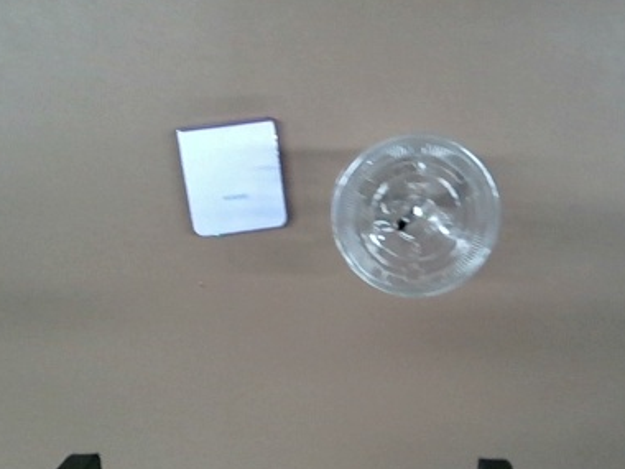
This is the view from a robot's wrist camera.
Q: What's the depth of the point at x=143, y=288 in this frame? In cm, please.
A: 53.9 centimeters.
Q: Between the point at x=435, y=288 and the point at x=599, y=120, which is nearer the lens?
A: The point at x=435, y=288.
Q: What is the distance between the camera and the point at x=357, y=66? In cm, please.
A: 49.4 centimeters.
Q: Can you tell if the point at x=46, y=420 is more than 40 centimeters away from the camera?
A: Yes.
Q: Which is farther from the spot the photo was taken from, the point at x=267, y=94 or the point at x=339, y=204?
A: The point at x=267, y=94.
